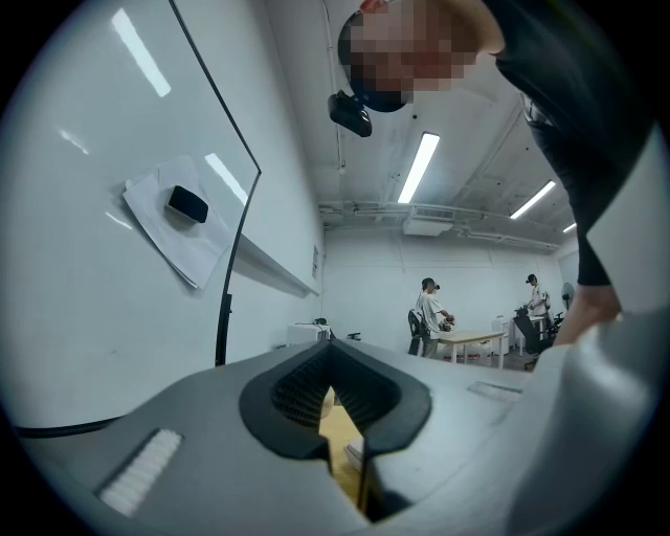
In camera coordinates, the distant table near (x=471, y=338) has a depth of 1.73 m.
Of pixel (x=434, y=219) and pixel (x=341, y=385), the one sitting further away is pixel (x=434, y=219).
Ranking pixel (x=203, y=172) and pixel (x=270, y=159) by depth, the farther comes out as pixel (x=270, y=159).
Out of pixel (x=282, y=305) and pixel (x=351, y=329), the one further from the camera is pixel (x=351, y=329).
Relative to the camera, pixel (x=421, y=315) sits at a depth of 2.09 m.
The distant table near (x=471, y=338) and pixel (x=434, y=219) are 2.26 m apart.
